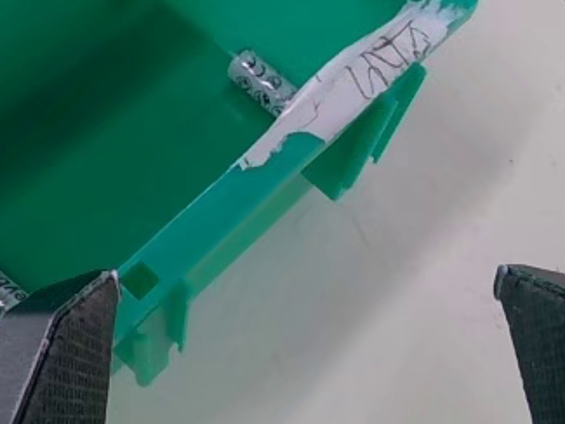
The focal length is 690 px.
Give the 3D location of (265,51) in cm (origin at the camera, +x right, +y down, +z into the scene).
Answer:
(-0.7, -5.9, 25.7)

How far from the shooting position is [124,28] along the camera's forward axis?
26.6 cm

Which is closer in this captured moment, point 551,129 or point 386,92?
point 386,92

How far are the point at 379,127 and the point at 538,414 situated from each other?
13.8 centimetres

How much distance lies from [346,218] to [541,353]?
0.153 meters

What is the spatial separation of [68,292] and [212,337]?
13.5 cm

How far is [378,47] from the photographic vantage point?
19.6 cm

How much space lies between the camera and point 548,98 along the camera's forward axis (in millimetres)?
288

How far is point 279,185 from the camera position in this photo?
17.1 centimetres

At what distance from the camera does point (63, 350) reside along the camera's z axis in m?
0.072

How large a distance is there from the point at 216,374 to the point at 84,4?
0.140m

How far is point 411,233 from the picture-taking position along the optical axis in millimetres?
247

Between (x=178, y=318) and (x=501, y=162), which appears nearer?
(x=178, y=318)

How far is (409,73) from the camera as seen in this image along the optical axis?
8.19 inches

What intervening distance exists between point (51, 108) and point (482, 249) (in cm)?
16.2

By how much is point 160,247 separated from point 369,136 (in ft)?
0.305

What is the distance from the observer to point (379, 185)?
25.3 cm

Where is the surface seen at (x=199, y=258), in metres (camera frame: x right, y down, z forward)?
(-0.019, 0.011, 0.156)

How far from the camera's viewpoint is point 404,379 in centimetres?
22.1

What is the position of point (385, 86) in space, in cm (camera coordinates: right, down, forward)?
(2.7, -3.4, 19.2)
